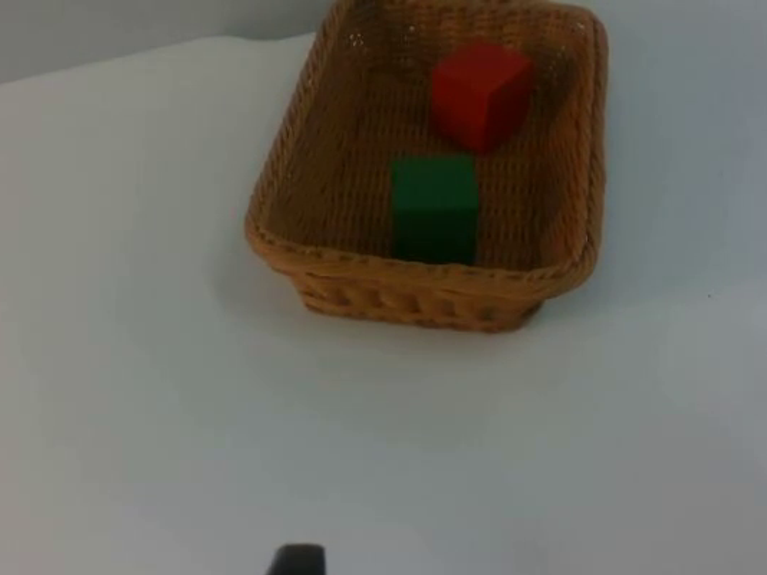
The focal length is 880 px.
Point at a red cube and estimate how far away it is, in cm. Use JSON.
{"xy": [477, 94], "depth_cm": 57.5}
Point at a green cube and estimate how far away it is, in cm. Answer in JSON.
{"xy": [434, 209], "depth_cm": 49.5}
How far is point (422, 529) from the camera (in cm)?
43.9
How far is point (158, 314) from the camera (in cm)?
53.6
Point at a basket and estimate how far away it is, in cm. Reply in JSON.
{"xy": [313, 275], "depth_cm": 47.6}
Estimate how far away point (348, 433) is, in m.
0.477
